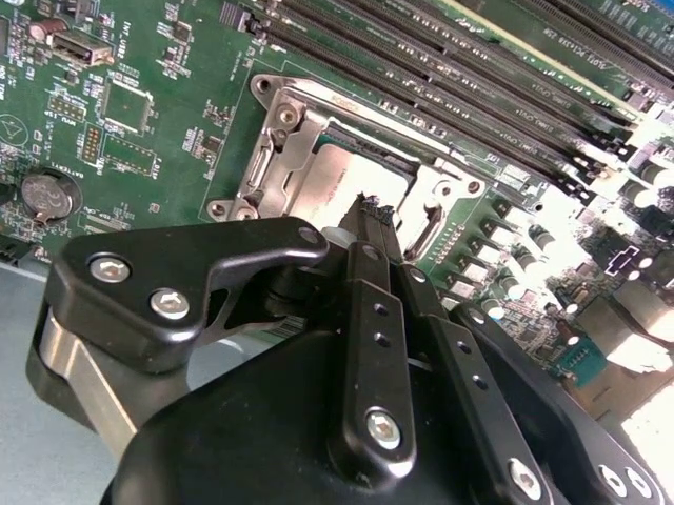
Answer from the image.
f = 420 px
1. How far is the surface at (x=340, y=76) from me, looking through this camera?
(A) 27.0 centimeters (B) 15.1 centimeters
B
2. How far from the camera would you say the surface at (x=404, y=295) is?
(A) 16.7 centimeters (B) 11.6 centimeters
B
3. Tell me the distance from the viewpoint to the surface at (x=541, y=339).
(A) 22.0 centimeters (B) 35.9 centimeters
A
